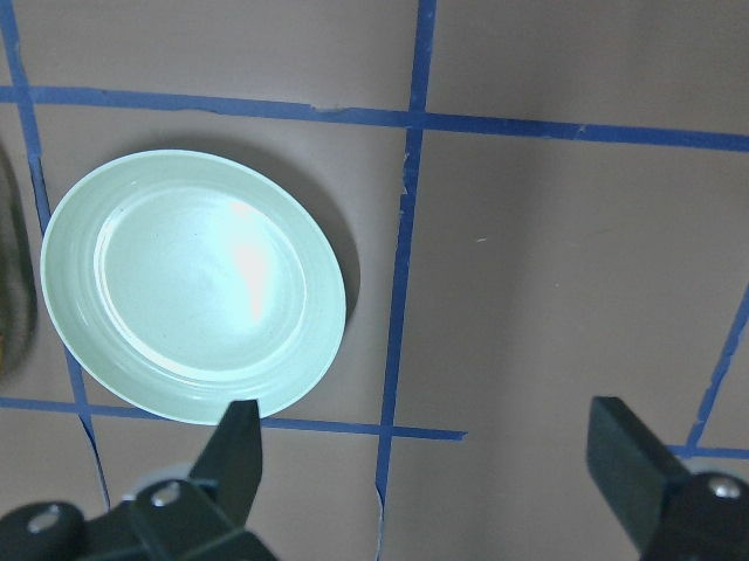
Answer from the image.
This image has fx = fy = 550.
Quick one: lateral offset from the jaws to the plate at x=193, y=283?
left 5.7 in
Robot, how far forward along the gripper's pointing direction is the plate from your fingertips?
8.3 in
